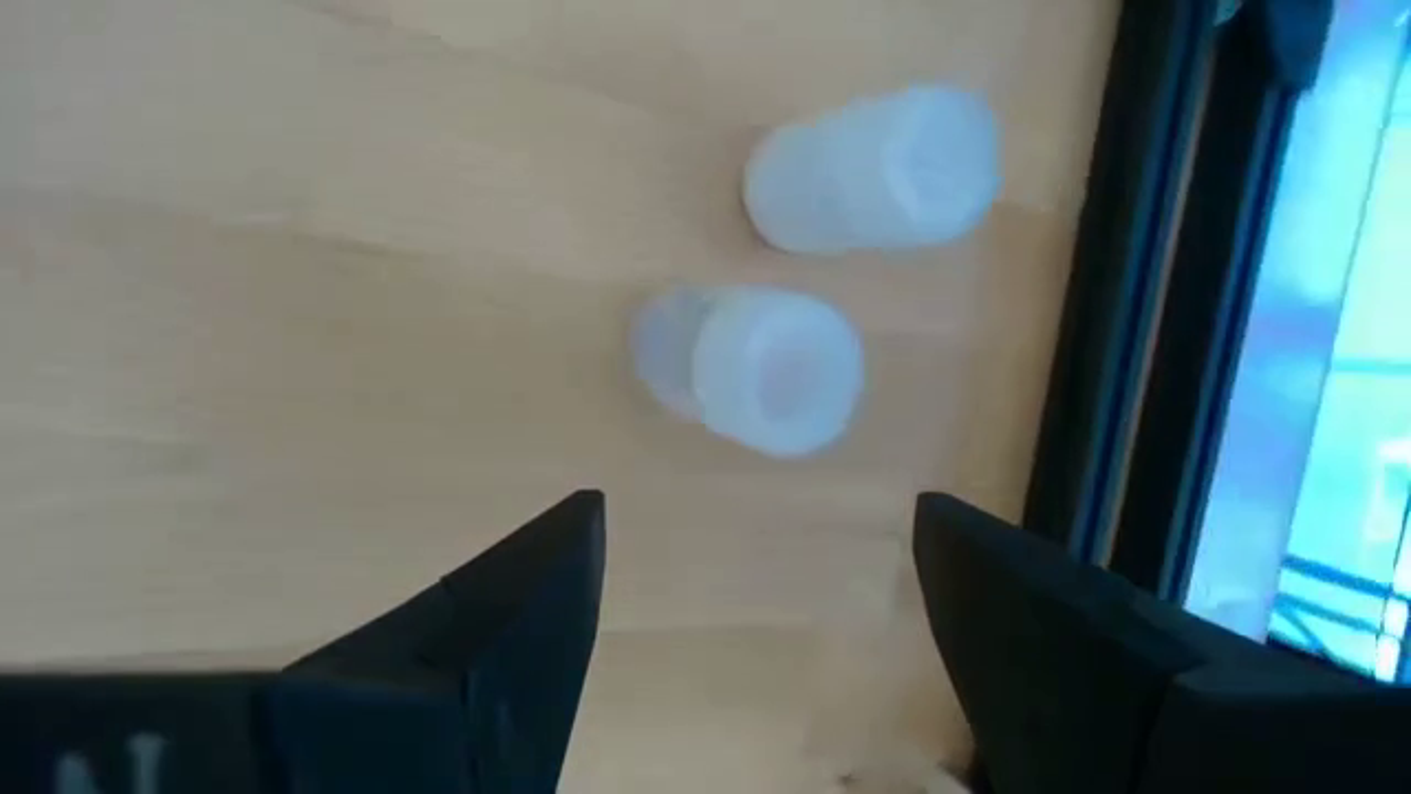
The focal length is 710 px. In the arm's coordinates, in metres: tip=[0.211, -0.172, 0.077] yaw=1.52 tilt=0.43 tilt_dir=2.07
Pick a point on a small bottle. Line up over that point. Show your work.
Small bottle: pixel (757, 327)
Going straight down, the gripper lands at: (628, 420)
Gap right in the picture ≈ 0.014 m
Gap up in the picture ≈ 0.027 m
Picture right, in the arm's axes = (cos(yaw), sin(yaw)) = (cos(1.52), sin(1.52)) = (0.051, 0.999)
Picture up, in the arm's axes = (-sin(yaw), cos(yaw)) = (-0.999, 0.051)
Move = gap right × picture right + gap up × picture up = 0.014 × (0.051, 0.999) + 0.027 × (-0.999, 0.051) = (-0.026, 0.015) m
New position = tip + move = (0.211, -0.172) + (-0.026, 0.015) = (0.185, -0.157) m
Distance to move = √((-0.026)² + 0.015²) = 0.030 m
Lined up before the move (within 0.02 m)? 0.030 ≥ 0.02, so no
